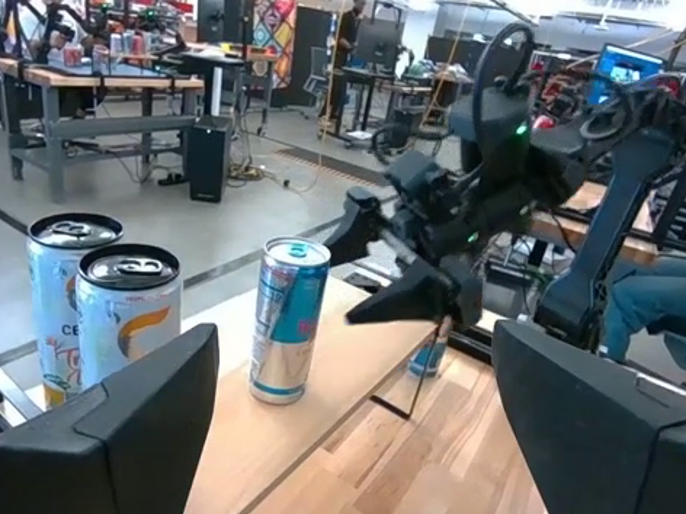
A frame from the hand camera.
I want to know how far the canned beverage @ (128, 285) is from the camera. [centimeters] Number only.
24.1
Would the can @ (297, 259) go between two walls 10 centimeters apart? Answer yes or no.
yes
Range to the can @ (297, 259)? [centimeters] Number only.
33.9
